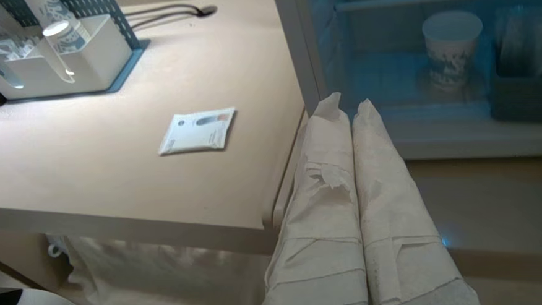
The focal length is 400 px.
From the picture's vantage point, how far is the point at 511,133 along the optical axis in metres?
0.483

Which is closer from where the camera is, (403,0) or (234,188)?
(403,0)

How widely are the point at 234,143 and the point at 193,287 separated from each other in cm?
53.3

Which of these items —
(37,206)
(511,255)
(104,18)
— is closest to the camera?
(511,255)

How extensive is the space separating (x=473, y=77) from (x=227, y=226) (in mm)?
407

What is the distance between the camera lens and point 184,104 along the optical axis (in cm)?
80.6

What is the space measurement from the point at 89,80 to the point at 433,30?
2.339 ft

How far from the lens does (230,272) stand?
3.177 ft

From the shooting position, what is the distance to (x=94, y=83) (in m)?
0.906

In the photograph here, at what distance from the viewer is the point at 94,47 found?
88.0cm

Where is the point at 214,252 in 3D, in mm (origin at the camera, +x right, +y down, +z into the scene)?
(-129, 232, 953)

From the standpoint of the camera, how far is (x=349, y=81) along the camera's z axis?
59.1 cm

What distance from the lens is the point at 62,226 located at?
2.419 ft

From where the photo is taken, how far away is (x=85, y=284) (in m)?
1.198

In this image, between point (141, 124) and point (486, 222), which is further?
point (141, 124)

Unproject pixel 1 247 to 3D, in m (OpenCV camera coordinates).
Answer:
(-0.672, 0.238, 1.084)

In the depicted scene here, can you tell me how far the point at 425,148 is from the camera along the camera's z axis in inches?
20.55

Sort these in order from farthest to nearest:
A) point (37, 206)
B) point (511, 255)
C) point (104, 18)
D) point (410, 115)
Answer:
1. point (104, 18)
2. point (37, 206)
3. point (410, 115)
4. point (511, 255)

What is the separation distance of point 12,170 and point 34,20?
383mm

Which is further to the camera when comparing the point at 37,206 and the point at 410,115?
the point at 37,206

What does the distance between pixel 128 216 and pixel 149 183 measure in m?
0.065

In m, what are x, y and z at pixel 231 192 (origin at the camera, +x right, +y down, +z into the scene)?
(-0.058, 0.060, 0.621)

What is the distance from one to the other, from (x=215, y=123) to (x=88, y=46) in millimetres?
348
